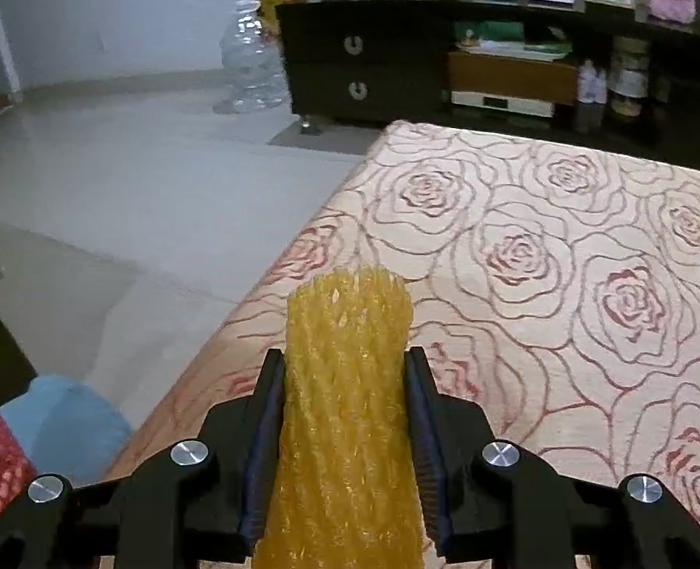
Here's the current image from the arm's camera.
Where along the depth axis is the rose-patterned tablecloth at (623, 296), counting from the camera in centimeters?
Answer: 31.3
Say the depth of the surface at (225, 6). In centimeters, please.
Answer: 179.4
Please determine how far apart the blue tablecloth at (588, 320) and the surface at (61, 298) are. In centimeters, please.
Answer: Can't see any blue tablecloth.
